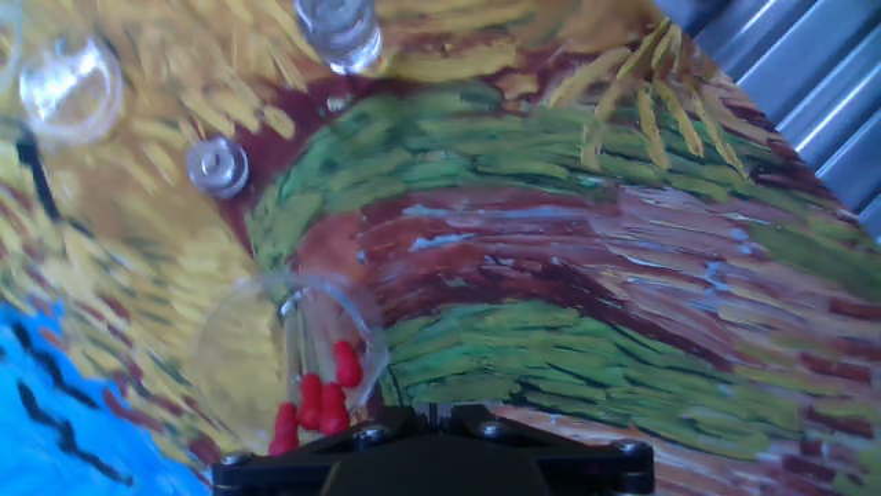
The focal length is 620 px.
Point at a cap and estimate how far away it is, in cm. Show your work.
Position in the image: (218, 164)
Edge pixels: (209, 139), (227, 197)
Size in pixels = √((227 - 209)² + (197 - 139)²) = 61 px
Physical size ≈ 3.9 cm
Depth = focal length · physical size / size in pixels = 620 · 3.9 / 61 = 39.6 cm
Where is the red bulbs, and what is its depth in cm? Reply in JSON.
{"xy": [333, 412], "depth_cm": 29.4}
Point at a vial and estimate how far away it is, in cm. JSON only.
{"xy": [339, 32], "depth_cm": 34.0}
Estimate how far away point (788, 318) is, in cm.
40.4
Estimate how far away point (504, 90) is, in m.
0.40
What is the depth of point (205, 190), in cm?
40.3
